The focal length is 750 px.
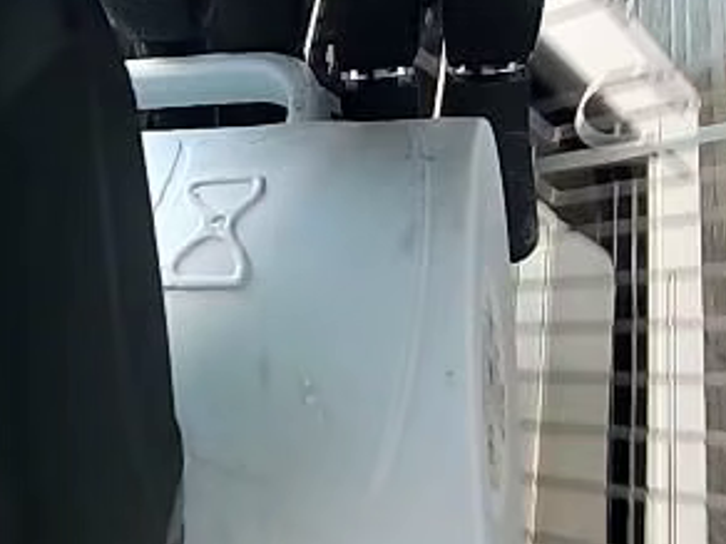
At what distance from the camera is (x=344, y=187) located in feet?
0.306

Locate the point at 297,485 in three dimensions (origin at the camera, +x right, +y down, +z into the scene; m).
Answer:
(-0.007, 0.023, 0.085)

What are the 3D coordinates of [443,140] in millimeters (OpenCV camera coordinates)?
(10, -17, 96)

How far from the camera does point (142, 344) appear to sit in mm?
65

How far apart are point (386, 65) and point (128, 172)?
3.03 inches

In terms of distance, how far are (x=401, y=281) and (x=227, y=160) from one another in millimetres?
28

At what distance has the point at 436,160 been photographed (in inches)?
3.71

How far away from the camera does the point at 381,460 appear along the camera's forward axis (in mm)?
85

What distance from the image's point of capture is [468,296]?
0.088 metres

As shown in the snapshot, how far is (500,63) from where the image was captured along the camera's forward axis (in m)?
0.129

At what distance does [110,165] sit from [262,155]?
0.039 metres

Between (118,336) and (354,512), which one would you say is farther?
(354,512)

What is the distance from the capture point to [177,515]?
7.7 centimetres

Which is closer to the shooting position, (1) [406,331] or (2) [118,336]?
(2) [118,336]

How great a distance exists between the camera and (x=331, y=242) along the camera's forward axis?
9.1 centimetres

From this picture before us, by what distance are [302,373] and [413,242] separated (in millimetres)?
20

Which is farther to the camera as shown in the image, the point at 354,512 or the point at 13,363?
the point at 354,512

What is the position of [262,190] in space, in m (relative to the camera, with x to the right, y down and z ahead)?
(-0.013, -0.010, 0.094)

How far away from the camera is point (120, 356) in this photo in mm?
62
